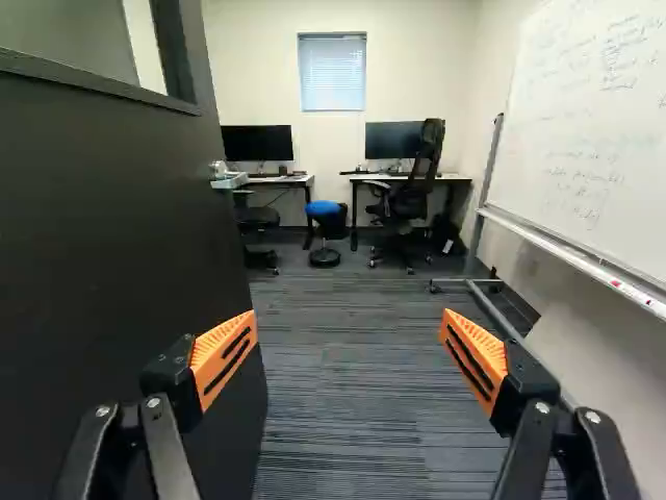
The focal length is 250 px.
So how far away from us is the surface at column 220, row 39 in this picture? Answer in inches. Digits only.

98.6

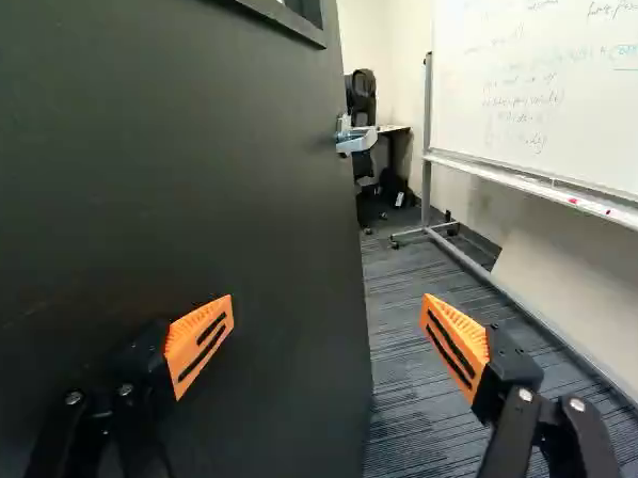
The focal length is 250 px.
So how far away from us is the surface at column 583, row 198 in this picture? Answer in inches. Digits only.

31.8

